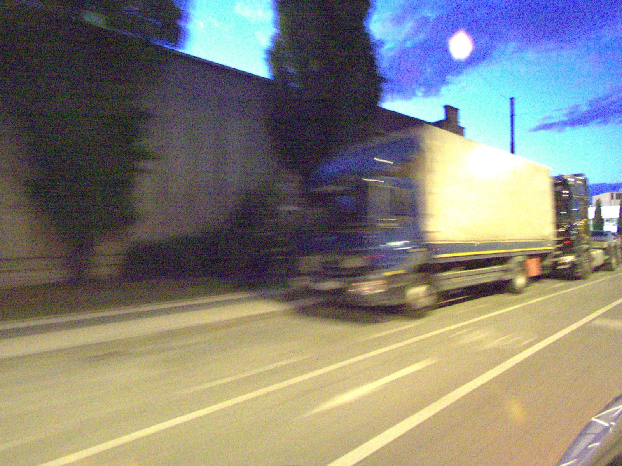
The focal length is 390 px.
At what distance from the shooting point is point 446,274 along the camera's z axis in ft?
26.0

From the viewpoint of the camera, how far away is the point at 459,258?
8.19m

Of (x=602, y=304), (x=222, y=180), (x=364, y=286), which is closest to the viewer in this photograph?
(x=364, y=286)

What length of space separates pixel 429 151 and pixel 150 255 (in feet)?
29.9

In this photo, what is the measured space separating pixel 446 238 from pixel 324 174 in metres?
2.75

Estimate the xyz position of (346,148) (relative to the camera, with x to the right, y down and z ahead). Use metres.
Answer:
(0.84, -1.94, 9.25)

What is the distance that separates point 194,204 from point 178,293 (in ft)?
17.9

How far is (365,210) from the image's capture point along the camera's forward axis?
8.68m

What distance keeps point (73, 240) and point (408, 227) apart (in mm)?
9148

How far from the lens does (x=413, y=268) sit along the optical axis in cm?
804

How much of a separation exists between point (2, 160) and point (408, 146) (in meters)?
11.0

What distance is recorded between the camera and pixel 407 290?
7230 mm

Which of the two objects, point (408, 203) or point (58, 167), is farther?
point (58, 167)

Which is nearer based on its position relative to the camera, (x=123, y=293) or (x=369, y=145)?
(x=369, y=145)

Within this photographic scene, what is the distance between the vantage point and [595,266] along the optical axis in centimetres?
1482

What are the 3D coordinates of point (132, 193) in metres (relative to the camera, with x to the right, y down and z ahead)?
(-5.71, -1.23, 12.06)

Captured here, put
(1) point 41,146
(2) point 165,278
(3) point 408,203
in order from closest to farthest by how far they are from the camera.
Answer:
(3) point 408,203
(1) point 41,146
(2) point 165,278

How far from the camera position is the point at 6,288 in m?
10.2

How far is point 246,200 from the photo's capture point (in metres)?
13.9

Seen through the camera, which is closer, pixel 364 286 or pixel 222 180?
pixel 364 286

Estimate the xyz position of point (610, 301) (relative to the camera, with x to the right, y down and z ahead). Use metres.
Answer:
(6.64, 1.47, 8.88)

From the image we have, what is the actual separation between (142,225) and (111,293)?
3.83 meters

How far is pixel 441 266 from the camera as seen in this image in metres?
9.27
